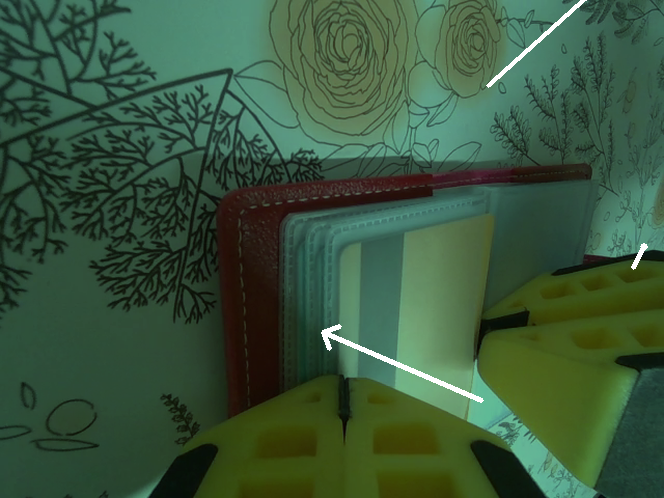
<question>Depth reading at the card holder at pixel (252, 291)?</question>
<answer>79 millimetres</answer>
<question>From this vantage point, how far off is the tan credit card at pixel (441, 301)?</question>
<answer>108 millimetres</answer>
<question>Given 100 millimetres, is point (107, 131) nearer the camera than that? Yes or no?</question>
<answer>yes</answer>
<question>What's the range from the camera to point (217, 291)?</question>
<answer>82 millimetres</answer>
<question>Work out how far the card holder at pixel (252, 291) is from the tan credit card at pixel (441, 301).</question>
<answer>54 millimetres</answer>
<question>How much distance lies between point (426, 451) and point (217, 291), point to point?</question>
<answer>50 millimetres</answer>
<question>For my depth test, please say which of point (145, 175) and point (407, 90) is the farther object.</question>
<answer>point (407, 90)</answer>
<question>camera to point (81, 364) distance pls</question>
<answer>70 millimetres</answer>
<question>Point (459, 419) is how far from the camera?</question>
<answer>70 millimetres</answer>
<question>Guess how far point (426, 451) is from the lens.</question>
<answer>70 millimetres</answer>
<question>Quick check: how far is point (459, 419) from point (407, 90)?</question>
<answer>75 millimetres</answer>
